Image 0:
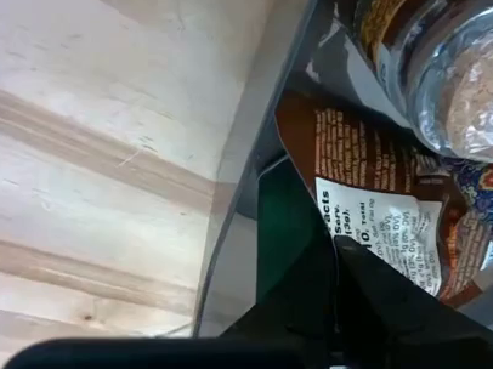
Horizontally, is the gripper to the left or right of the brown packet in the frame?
left
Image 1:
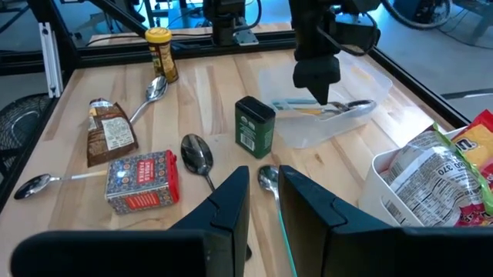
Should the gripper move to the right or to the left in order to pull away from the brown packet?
right
